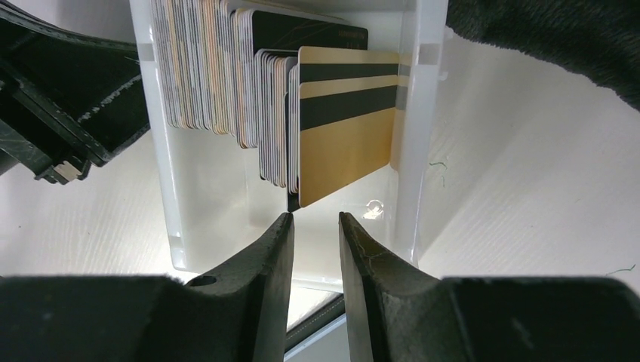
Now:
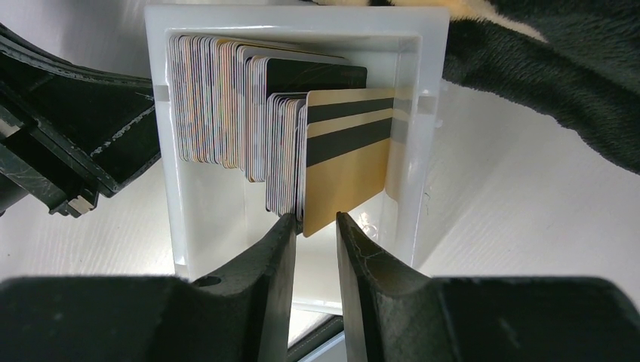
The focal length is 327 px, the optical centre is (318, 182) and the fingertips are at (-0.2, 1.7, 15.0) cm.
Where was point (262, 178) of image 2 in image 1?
[254, 144]
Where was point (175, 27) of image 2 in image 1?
out of view
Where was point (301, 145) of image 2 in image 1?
[294, 107]
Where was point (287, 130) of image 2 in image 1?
[278, 90]
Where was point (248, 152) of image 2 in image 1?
[238, 116]
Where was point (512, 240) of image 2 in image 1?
[536, 215]
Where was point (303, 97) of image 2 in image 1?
[294, 55]
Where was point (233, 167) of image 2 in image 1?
[224, 132]
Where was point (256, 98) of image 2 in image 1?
[243, 55]
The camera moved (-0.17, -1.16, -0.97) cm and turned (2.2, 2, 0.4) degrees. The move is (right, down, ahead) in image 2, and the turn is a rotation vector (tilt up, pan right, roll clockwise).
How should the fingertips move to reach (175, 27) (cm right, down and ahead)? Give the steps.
Match in image 1: out of view, so can't triangulate
Depth ≈ 13.3 cm
Right of the camera = (x - centre x) * depth / focal length = (175 - 318) * 13.3 / 327 = -5.8 cm
Down from the camera = (y - centre y) * depth / focal length = (27 - 182) * 13.3 / 327 = -6.3 cm
Offset = (right, down, depth) - fingertips = (-5.8, -6.3, 13.3) - (-0.2, 1.7, 15.0) = (-5.6, -8.0, -1.7) cm
Between the fingers? no
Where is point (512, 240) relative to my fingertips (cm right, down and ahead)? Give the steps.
Match in image 1: (536, 215)
Lens distortion: small
With the camera's turn undone = (536, 215) rotated by (-2.2, -2, -0.4) degrees = (521, 225)
Shift in y = 225 - 240 = -15 px
Pixels from centre = 225 - 182 = 43 px
Depth = (focal length * move down - pixels from centre * move ahead) / shift = (327 * (-1.16) - 43 * (-0.97)) / (-15) = (-379.32 - (-41.71)) / (-15) = -337.61 / (-15) = 22.5 cm
Right of the camera ≈ 13.5 cm
Down from the camera ≈ 4.1 cm
Offset = (right, down, depth) - fingertips = (13.5, 4.1, 22.5) - (-0.2, 1.7, 15.0) = (13.7, 2.4, 7.5) cm
Between the fingers? no
